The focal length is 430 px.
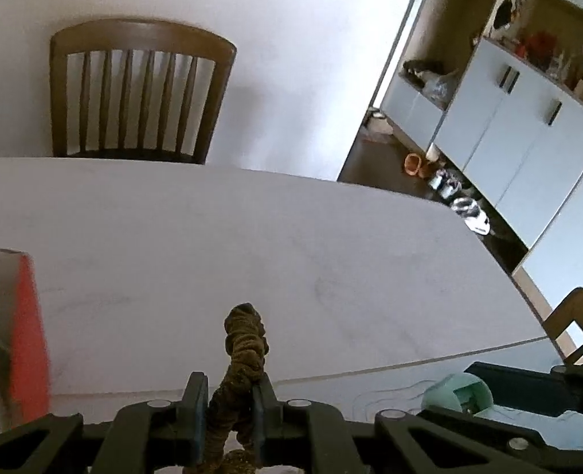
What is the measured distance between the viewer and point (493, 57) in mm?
2125

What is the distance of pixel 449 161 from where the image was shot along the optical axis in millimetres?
2608

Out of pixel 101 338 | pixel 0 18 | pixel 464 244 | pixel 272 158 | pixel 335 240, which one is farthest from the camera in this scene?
pixel 272 158

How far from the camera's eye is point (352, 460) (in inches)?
2.87

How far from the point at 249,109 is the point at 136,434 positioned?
1.23 metres

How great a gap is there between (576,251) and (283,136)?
1.51 metres

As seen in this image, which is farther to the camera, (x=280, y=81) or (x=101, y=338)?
(x=280, y=81)

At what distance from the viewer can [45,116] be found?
0.99m

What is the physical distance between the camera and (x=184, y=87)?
1.03 m

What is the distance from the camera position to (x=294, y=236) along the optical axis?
474 millimetres

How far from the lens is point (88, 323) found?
0.31 metres

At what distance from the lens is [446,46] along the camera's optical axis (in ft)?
9.14

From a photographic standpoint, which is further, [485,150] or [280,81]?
[485,150]

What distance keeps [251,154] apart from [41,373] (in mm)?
1173

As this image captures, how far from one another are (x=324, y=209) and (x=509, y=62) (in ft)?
7.02

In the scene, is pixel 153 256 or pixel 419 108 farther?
pixel 419 108

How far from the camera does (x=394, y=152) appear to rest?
2.77m

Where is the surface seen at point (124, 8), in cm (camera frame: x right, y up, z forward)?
(-38.4, 57.4, 89.5)

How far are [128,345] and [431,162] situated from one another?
2610mm

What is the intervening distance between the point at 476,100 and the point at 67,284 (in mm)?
2493

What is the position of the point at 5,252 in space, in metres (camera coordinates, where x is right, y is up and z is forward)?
(-0.157, -0.006, 0.200)

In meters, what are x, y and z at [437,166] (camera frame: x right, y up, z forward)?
(0.934, 0.458, 2.602)

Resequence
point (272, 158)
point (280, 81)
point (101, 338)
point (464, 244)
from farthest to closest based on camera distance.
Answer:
point (272, 158) > point (280, 81) > point (464, 244) > point (101, 338)
